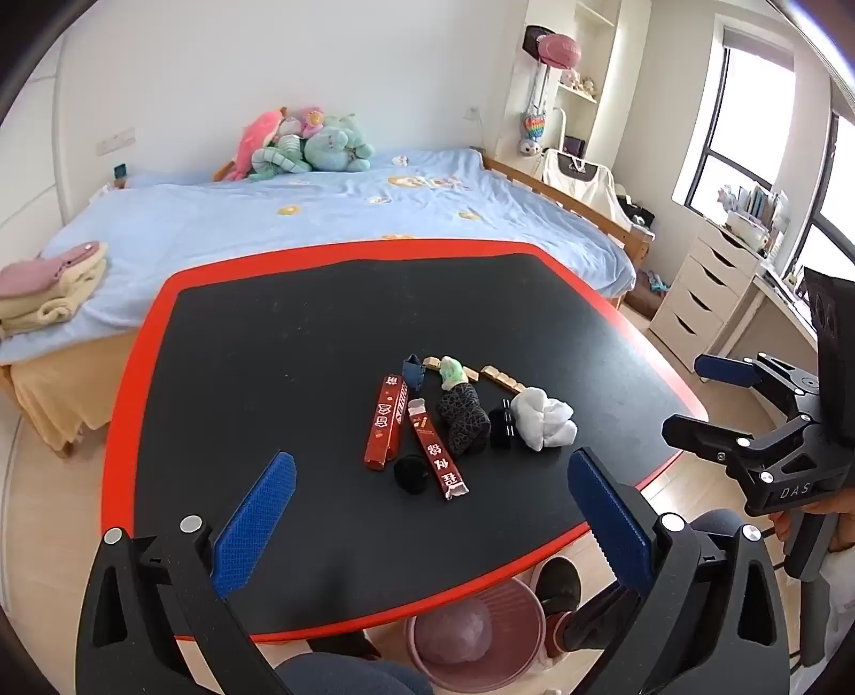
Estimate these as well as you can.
Prompt: Please work out how wide the small black ball is. Use a full sentence.
Response: The small black ball measures 27 mm across.

Prompt: Is the blue cover farther from the camera than the pink bin, or is it the other way around? Use a full sentence.
Response: Comparing the blue cover with the pink bin, the object at greater depth is the blue cover.

Prompt: I want the one farther from the camera, the crumpled white tissue or the small black ball. Use a full sentence.
Response: Of the crumpled white tissue and the small black ball, the camera is farther from the crumpled white tissue.

Prompt: Next: the black patterned wad or the green-white scrap, which is closer to the camera? Use a full sentence.
Response: Of the black patterned wad and the green-white scrap, the lower depth value goes to the black patterned wad.

